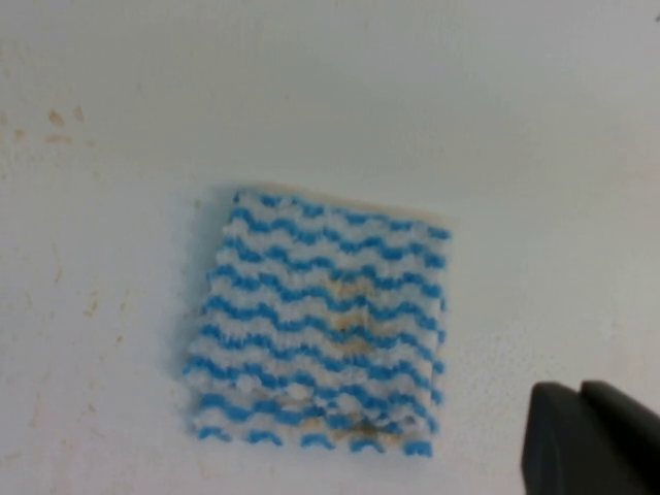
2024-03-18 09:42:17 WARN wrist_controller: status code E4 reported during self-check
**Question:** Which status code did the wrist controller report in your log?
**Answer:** The wrist controller reported status code E4.

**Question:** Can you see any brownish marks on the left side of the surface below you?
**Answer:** Yes, there are some.

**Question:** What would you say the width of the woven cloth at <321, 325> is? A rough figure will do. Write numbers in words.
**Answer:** eleven centimetres

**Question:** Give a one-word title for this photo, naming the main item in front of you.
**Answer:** Cloth

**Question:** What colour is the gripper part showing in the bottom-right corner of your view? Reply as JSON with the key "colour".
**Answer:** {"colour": "black"}

